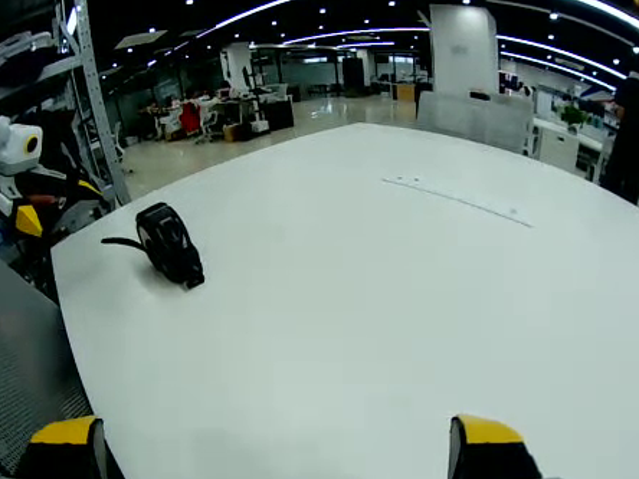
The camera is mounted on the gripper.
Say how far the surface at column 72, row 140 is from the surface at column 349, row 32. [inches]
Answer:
approx. 243.7 inches
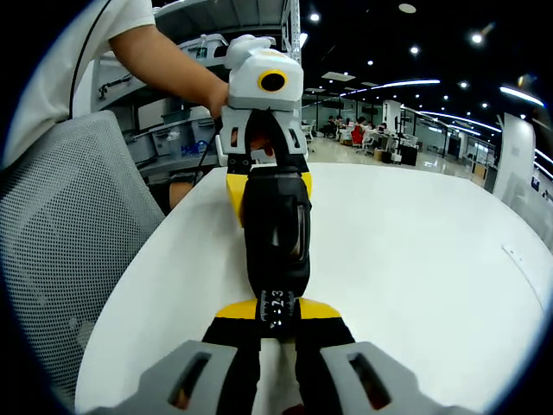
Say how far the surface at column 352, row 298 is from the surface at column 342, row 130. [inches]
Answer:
approx. 217.5 inches
